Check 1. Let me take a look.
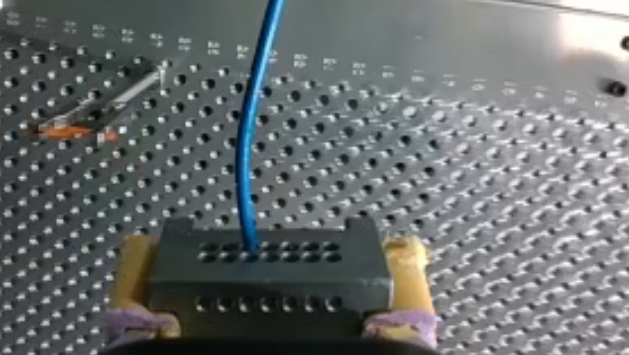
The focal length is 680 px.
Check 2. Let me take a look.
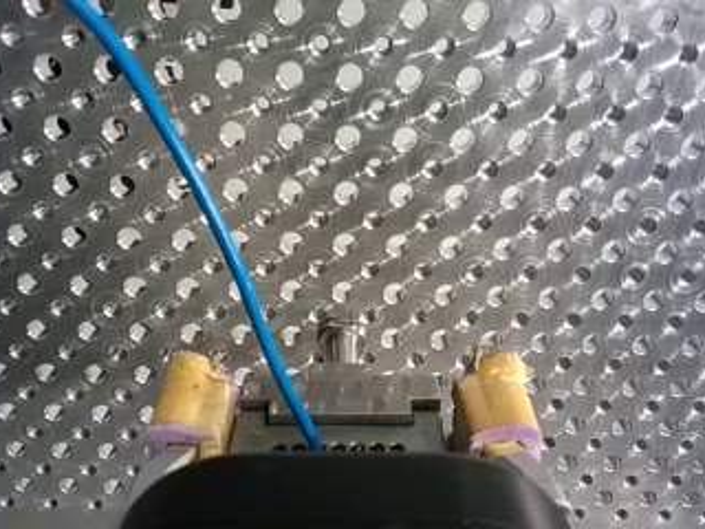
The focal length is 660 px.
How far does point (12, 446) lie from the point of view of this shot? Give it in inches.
~11.2 in
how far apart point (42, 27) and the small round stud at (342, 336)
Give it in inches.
~5.8 in
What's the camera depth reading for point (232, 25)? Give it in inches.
~8.5 in
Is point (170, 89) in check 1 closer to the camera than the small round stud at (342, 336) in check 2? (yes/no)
no
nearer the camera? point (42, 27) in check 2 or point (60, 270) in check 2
point (42, 27) in check 2
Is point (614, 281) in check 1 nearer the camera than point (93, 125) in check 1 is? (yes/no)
no
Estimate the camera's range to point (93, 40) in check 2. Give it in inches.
~8.5 in
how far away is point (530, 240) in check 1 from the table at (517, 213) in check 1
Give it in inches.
~0.9 in
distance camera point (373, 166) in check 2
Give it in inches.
~9.3 in
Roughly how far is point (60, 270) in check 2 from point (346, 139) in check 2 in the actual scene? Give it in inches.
~4.7 in
